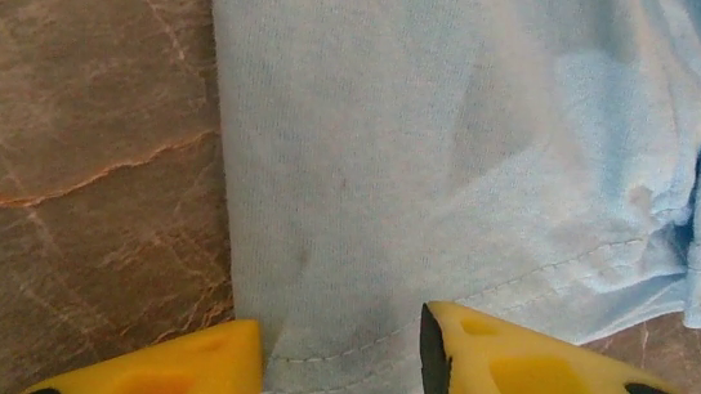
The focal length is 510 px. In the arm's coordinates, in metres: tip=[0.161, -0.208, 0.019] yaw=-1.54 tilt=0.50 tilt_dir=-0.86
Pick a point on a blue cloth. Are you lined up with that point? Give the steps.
Blue cloth: pixel (485, 35)
Spot straight below the gripper: (327, 315)
Gap right in the image: about 0.036 m
Gap up in the image: about 0.054 m
Image right, in the arm's axes = (cos(yaw), sin(yaw)) = (cos(-1.54), sin(-1.54)) = (0.031, -1.000)
Image up, in the arm's axes = (-sin(yaw), cos(yaw)) = (1.000, 0.031)
Move = gap right * image right + gap up * image up = 0.036 * (0.031, -1.000) + 0.054 * (1.000, 0.031) = (0.055, -0.034) m
Goal = tip + move = (0.161, -0.208) + (0.055, -0.034) = (0.216, -0.242) m
Length of the move = sqrt(0.055^2 + (-0.034)^2) = 0.065 m
Lined up (within 0.02 m)? 0.065 >= 0.02, so no
